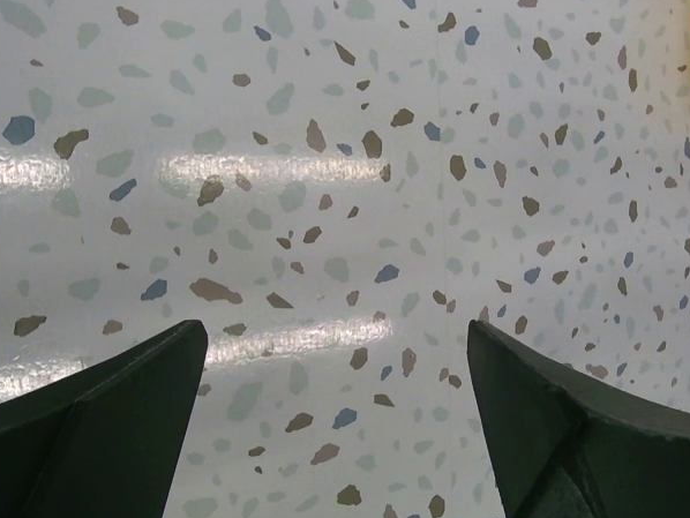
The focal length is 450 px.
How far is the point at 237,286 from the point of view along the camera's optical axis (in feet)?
0.901

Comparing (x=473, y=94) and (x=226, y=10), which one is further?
(x=473, y=94)

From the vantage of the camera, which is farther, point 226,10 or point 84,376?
point 226,10

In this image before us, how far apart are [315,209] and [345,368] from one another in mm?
109

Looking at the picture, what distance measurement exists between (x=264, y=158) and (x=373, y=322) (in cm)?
13.0

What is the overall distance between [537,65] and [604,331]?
24.3 cm

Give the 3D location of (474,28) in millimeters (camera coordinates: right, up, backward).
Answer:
(97, 172, -329)

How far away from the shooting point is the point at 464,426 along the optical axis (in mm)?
347

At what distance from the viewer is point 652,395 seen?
1.433ft

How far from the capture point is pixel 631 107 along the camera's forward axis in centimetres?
40.0

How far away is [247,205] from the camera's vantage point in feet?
0.898

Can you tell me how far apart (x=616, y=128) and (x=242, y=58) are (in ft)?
1.088

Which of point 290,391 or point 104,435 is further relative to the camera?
point 290,391

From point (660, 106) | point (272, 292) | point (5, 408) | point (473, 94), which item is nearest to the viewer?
point (5, 408)

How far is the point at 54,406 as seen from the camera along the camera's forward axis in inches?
3.20

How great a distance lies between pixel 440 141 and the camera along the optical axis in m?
0.323

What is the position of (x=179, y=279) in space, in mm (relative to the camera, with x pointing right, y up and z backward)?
(-95, -12, -262)

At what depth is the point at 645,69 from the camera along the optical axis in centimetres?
40.4

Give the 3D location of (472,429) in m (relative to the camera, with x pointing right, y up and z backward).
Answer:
(0.100, -0.135, -0.351)

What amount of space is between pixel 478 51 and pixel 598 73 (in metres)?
0.131

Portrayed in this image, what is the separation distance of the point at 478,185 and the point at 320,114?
133mm

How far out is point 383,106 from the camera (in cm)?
30.4

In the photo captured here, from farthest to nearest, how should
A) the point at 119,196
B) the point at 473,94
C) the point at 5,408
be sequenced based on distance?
the point at 473,94
the point at 119,196
the point at 5,408
